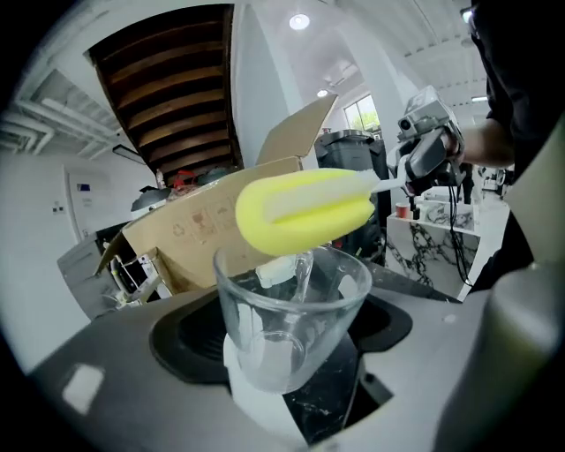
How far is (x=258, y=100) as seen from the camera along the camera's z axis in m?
0.771

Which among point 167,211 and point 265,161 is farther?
point 265,161

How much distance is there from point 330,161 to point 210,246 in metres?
0.786

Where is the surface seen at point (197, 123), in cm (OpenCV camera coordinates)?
(-102.8, -118.9, 119.2)

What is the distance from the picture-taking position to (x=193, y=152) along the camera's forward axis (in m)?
1.583

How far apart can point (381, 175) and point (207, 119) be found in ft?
6.567

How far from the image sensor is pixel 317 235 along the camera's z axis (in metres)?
0.061

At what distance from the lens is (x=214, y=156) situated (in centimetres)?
171.9

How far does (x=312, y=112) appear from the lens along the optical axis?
37.1 cm

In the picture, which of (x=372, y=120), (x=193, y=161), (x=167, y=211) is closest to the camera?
(x=167, y=211)

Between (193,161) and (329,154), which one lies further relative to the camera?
(193,161)

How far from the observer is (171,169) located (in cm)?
151.8

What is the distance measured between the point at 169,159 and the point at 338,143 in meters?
2.137

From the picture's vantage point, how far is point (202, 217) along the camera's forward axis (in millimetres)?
283

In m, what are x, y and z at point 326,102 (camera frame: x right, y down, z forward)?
(0.135, -0.385, 0.329)

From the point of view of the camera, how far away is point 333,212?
6.2 centimetres

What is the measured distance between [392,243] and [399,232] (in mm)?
79
